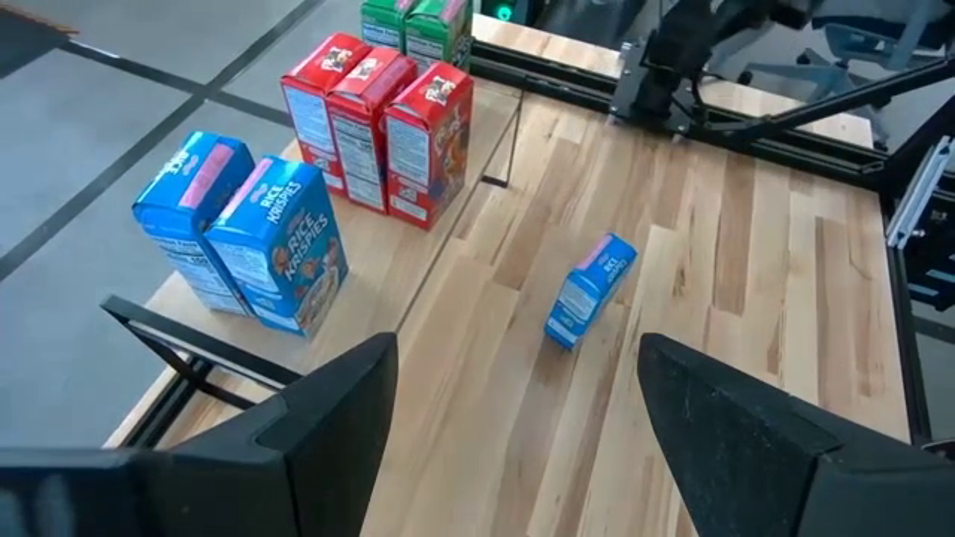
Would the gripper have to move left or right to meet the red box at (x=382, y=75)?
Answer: Left.
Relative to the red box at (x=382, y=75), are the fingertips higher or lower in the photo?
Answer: Lower.
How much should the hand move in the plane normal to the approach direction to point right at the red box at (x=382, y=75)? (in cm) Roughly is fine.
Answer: Left: 9 centimeters, up: 7 centimeters.
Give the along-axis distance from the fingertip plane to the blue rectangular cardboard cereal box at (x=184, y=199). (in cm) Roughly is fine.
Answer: Approximately 19 centimeters.
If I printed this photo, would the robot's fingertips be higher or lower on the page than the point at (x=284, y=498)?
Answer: Higher.
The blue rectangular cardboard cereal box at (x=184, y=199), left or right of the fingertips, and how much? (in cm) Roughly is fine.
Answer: Left: 19 centimeters.
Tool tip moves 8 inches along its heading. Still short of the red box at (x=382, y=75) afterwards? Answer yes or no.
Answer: Yes.
